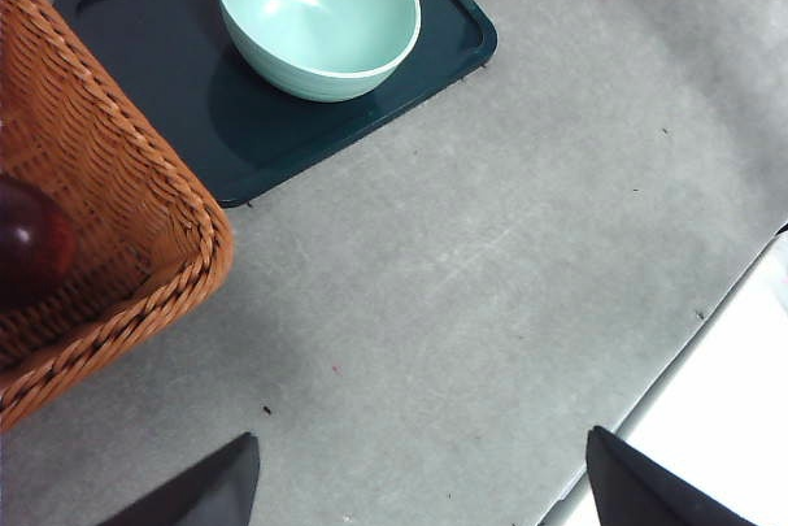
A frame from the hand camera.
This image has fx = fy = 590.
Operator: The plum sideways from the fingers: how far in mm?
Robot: Left: 167 millimeters
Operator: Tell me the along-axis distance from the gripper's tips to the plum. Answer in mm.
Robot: 135 millimeters
